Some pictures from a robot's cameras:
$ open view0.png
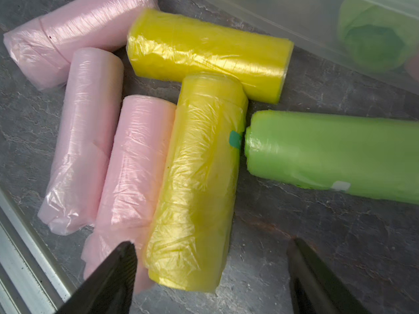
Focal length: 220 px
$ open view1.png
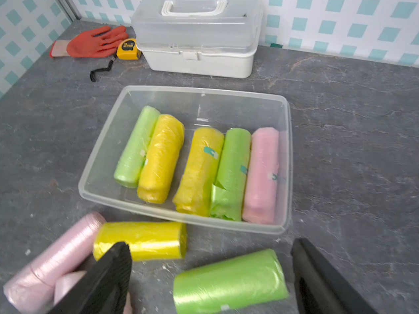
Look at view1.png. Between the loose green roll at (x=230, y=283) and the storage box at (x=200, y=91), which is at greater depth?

The storage box

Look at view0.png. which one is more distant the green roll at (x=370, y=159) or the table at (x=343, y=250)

The table

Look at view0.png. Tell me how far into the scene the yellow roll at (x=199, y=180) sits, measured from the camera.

Around 14.6 cm

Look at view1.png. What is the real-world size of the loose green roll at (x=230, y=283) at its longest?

Around 14.2 cm

